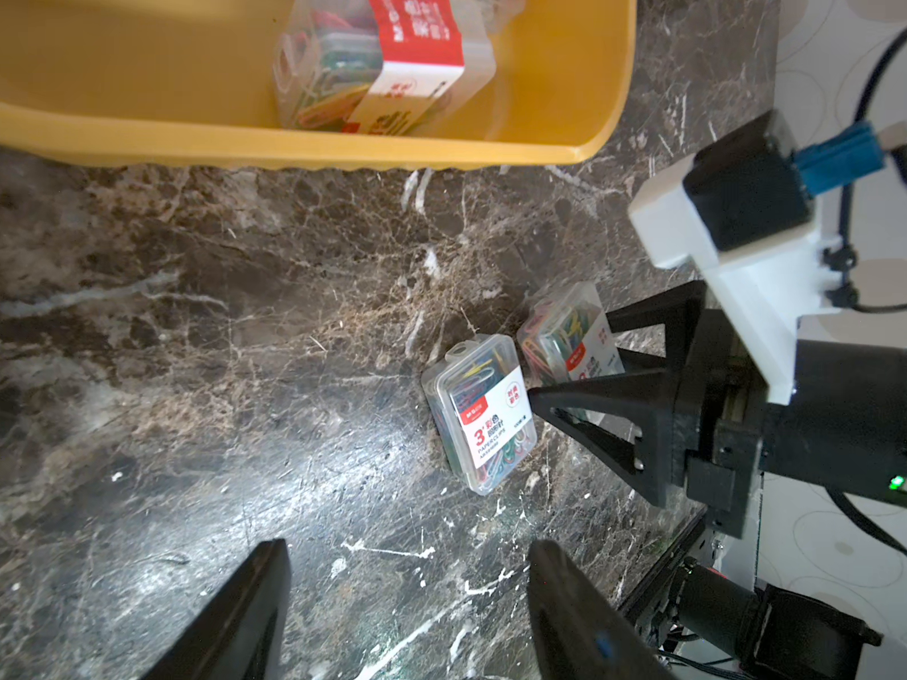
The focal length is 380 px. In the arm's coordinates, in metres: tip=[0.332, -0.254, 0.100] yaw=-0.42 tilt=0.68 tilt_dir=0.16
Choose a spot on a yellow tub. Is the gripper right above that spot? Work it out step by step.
Yellow tub: pixel (82, 81)
Going straight down, the gripper lands at: (293, 445)
Gap right in the picture ≈ -0.060 m
Gap up in the picture ≈ 0.120 m
Picture right, in the arm's axes = (cos(yaw), sin(yaw)) = (cos(-0.42), sin(-0.42)) = (0.913, -0.408)
Picture up, in the arm's axes = (-sin(yaw), cos(yaw)) = (0.408, 0.913)
Move = gap right × picture right + gap up × picture up = -0.060 × (0.913, -0.408) + 0.120 × (0.408, 0.913) = (-0.006, 0.134) m
New position = tip + move = (0.332, -0.254) + (-0.006, 0.134) = (0.326, -0.120) m
Length of the move = √((-0.006)² + 0.134²) = 0.134 m
Lined up (within 0.02 m)? 0.134 ≥ 0.02, so no
